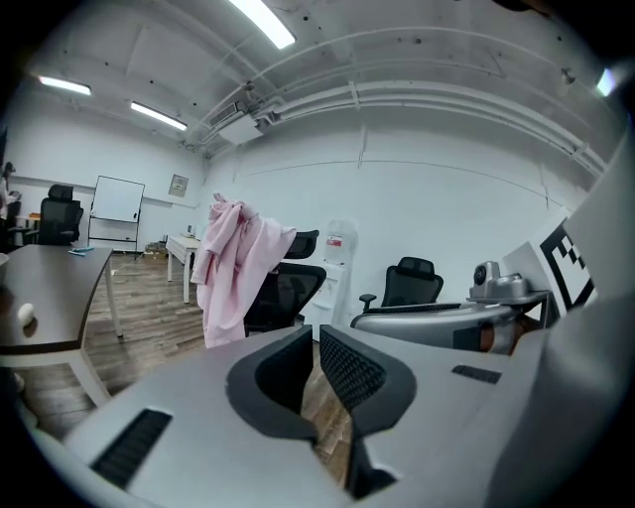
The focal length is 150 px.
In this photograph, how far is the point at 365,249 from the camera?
1539mm

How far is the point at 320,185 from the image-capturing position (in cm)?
179.9

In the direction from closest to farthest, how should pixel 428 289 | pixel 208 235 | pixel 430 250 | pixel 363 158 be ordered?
1. pixel 208 235
2. pixel 428 289
3. pixel 430 250
4. pixel 363 158

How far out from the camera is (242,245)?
0.31 meters

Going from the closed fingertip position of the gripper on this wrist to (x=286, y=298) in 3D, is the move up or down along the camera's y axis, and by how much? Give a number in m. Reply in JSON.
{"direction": "down", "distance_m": 0.139}

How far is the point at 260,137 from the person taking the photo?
7.956ft

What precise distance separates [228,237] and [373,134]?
6.906 feet

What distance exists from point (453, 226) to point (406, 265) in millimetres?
653

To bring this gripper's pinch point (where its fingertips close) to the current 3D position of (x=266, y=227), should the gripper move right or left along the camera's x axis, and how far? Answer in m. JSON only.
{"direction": "left", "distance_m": 0.128}

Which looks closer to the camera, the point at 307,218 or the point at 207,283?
the point at 207,283

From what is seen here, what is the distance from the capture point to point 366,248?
1533 millimetres

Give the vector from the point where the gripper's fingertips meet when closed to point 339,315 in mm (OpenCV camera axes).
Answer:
(237, 621, 1452)

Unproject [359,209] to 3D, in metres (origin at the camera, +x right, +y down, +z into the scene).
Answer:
(0.463, -0.483, 1.572)

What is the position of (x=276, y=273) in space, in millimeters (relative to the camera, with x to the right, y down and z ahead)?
(-137, 65, 484)

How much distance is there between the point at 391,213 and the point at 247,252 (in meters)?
1.50

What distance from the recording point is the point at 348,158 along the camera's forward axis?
5.393 ft

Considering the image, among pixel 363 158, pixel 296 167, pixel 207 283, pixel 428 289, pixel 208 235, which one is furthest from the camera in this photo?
pixel 296 167

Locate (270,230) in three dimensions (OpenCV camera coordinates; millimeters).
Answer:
(-111, -55, 341)

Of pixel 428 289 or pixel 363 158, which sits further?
pixel 363 158

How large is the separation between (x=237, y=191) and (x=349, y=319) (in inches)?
114.64

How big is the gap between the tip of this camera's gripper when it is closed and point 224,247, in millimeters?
287

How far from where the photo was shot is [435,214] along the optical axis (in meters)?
1.23

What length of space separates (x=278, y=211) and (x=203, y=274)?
1920mm

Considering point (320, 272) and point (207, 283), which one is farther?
point (320, 272)

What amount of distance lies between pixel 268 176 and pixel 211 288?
95.43 inches

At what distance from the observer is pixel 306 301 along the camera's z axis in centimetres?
67.1

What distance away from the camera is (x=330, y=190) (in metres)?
1.73
